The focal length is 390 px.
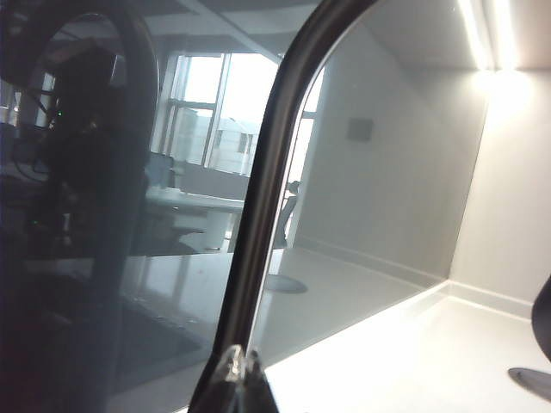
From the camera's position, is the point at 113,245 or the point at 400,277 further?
the point at 400,277

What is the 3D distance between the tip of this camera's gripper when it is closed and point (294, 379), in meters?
0.419

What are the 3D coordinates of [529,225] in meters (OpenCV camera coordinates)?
(0.681, 0.051, 1.087)

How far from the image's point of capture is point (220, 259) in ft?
1.146

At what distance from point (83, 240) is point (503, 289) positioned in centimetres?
116.0

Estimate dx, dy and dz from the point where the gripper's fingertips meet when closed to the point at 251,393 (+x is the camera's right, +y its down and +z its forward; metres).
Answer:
(0.003, 0.000, -0.015)

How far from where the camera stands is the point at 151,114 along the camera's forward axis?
0.869ft

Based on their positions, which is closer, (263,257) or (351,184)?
(263,257)

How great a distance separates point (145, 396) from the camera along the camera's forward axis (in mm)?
308

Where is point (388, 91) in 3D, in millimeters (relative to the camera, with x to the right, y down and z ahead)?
(162, -178, 601)

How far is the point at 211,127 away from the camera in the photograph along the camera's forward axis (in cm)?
30.9

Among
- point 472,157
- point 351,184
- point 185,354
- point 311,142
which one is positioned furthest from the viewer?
point 472,157

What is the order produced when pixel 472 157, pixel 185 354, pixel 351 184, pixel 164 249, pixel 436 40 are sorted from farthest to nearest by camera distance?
1. pixel 472 157
2. pixel 436 40
3. pixel 351 184
4. pixel 185 354
5. pixel 164 249

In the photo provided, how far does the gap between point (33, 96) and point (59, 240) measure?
0.269ft

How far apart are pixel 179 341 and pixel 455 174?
2.966 feet

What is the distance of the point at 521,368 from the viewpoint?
70.5 cm

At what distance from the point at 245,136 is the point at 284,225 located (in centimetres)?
13.0

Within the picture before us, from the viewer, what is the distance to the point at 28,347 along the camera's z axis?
0.228 meters

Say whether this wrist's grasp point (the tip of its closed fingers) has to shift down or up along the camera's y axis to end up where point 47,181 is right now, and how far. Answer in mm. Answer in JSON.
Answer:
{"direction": "up", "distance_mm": 53}

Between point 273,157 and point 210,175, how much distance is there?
0.330 ft

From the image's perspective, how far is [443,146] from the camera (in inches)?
34.95

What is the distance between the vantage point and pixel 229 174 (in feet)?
1.110

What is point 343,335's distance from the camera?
61.2cm

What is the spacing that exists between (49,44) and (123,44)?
4.4 cm

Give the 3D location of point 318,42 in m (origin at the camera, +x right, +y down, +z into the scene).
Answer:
(0.020, -0.095, 0.225)

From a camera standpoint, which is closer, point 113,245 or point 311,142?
point 113,245

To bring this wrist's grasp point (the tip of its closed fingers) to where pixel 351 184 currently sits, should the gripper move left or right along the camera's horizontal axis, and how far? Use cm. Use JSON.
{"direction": "right", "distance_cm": 10.8}
